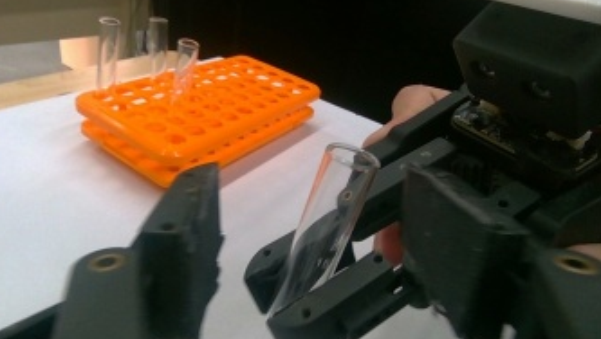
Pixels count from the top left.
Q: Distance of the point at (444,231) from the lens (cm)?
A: approximately 8cm
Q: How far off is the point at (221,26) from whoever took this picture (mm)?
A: approximately 1411mm
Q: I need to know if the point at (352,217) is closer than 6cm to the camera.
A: no
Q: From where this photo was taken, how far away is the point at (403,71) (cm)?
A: approximately 105cm
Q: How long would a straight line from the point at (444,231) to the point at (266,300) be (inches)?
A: approximately 3in
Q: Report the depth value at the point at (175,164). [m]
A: approximately 0.30m
